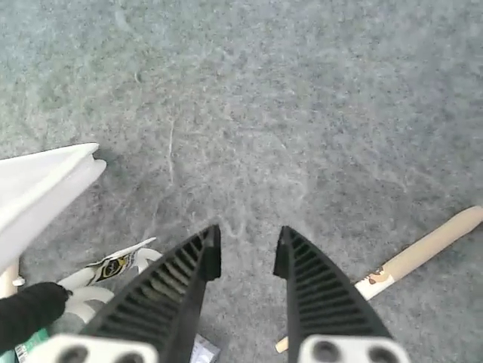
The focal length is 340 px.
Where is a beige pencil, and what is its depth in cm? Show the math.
Pixel: (423, 254)
Edge pixels: (415, 242), (427, 260)
Apparent size = √((427 − 415)² + (260 − 242)²) = 22 px
True size ≈ 1.2 cm
Distance = focal length × true size / apparent size = 340 × 1.2 / 22 = 18.5 cm
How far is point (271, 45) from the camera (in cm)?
25.8
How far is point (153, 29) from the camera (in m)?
0.296
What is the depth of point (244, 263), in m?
0.218
